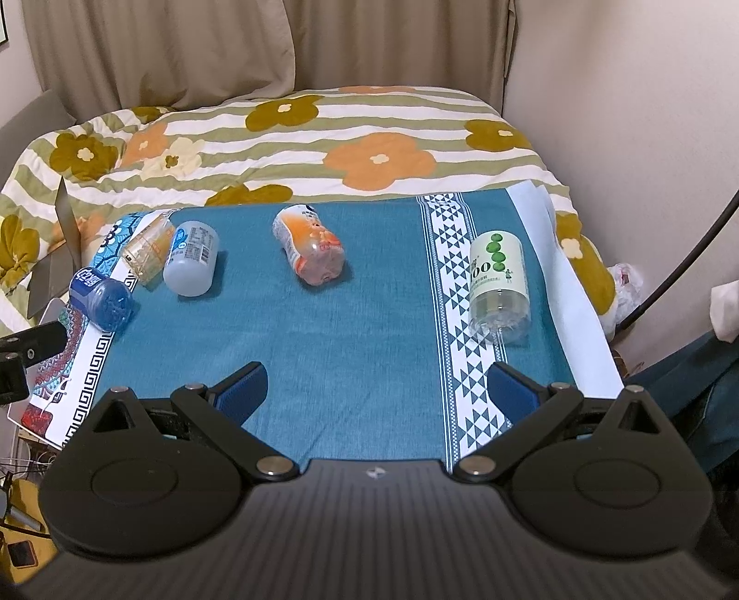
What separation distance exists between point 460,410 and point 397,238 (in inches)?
8.94

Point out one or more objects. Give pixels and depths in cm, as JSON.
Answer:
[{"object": "orange cup", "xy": [311, 252], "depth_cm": 34.7}, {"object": "green-dotted cup", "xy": [499, 282], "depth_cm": 31.1}]

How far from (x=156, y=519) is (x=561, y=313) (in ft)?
1.145

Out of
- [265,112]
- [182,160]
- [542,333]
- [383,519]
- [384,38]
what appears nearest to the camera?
[383,519]

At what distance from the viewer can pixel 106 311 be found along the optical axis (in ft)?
1.043

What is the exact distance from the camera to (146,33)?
93.9 centimetres

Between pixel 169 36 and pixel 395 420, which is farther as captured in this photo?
pixel 169 36

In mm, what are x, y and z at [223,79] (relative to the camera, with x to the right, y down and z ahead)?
(-657, -902, 1197)

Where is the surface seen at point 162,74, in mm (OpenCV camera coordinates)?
(-983, -987, 1147)

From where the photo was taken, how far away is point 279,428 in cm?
28.7

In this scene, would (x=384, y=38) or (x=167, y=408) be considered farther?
(x=384, y=38)

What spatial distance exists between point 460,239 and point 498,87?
47.60 inches

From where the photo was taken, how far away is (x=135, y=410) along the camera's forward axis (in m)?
0.069

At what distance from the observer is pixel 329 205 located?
479mm

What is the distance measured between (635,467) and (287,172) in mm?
916

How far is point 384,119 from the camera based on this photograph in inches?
39.52

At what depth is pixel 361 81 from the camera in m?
1.300

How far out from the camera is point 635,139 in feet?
1.999
